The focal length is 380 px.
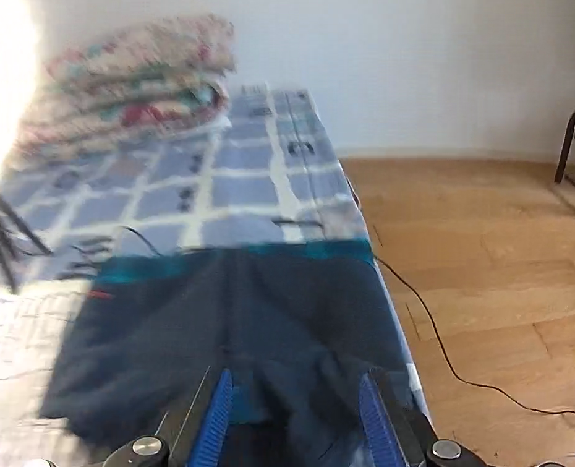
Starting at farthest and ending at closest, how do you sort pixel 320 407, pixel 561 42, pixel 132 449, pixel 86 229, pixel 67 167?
pixel 561 42 > pixel 67 167 > pixel 86 229 > pixel 320 407 > pixel 132 449

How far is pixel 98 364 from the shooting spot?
0.281m

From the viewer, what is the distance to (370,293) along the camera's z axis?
315 millimetres

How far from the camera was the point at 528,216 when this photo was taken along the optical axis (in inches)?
44.75

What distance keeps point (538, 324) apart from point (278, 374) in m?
0.785

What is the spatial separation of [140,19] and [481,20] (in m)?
1.312

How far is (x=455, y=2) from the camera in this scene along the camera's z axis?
1184 millimetres

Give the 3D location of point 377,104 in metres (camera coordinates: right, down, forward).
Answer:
(0.360, -0.528, 1.446)

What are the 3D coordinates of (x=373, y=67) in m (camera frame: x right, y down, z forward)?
(0.332, -0.656, 1.357)

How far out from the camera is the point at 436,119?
1485mm

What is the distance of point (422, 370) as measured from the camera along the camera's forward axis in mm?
682

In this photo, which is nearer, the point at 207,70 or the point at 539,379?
the point at 539,379

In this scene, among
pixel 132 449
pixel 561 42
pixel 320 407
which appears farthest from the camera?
pixel 561 42

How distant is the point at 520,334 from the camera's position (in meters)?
0.725

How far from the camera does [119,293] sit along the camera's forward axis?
34.5 centimetres

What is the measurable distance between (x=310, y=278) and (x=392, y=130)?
4.383 ft

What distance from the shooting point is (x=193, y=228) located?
1.923 ft

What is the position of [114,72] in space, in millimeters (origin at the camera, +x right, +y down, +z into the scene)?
(-424, -410, 810)

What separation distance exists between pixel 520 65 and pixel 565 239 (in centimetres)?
81.3

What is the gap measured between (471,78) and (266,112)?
93.6cm

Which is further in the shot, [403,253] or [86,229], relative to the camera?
[403,253]

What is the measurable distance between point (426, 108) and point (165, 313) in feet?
4.780

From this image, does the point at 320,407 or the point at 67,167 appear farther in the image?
the point at 67,167
